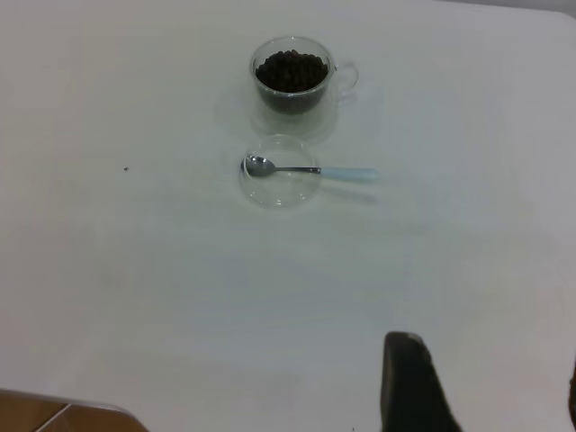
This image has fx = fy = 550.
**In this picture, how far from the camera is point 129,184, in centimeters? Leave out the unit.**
55.8

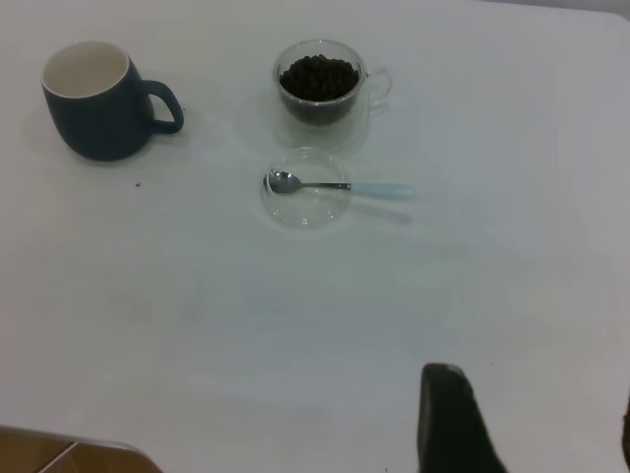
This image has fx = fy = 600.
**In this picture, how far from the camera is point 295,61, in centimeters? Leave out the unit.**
57.0

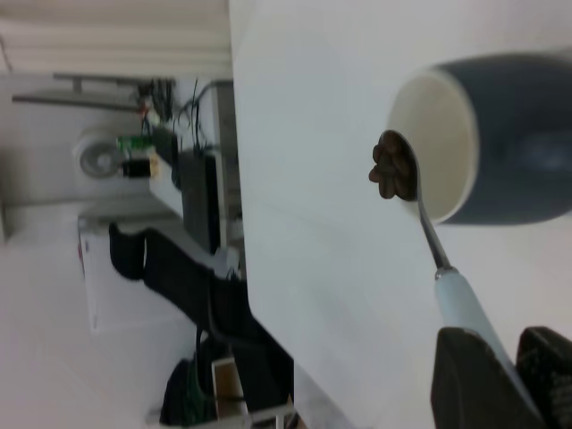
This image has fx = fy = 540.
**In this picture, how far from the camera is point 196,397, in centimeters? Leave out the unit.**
263.3

